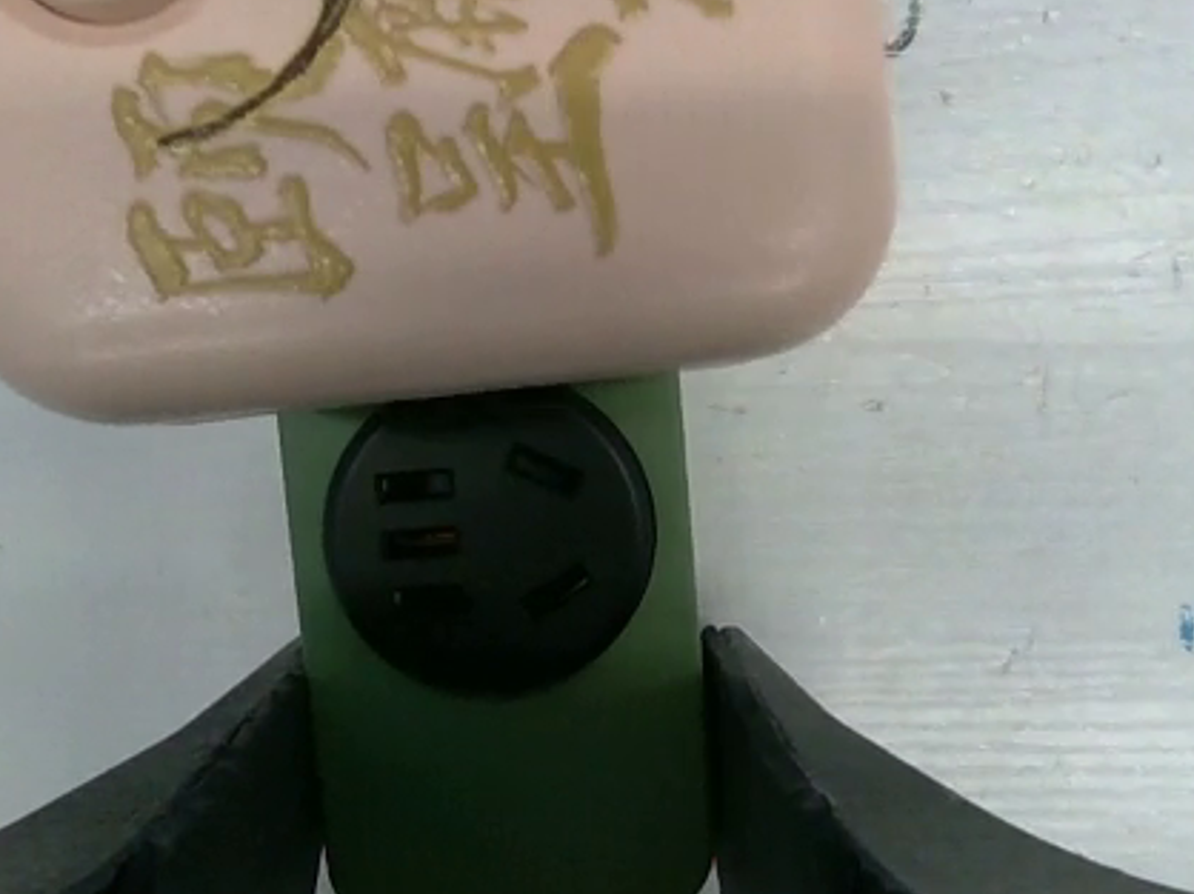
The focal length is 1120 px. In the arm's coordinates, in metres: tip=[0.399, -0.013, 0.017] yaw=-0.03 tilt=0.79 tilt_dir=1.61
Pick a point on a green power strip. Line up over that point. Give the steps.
Green power strip: pixel (527, 812)
Where the gripper would land: (525, 650)
Gap right in the image: about 0.002 m
Gap up in the image: about -0.014 m
Image right, in the arm's axes = (cos(yaw), sin(yaw)) = (cos(-0.03), sin(-0.03)) = (1.000, -0.030)
Image up, in the arm's axes = (-sin(yaw), cos(yaw)) = (0.030, 1.000)
Move = gap right * image right + gap up * image up = 0.002 * (1.000, -0.030) + (-0.014) * (0.030, 1.000) = (0.002, -0.014) m
New position = tip + move = (0.399, -0.013) + (0.002, -0.014) = (0.401, -0.027) m
Length of the move = sqrt(0.002^2 + (-0.014)^2) = 0.014 m
Already lined up (within 0.02 m)? 0.014 < 0.02, so yes
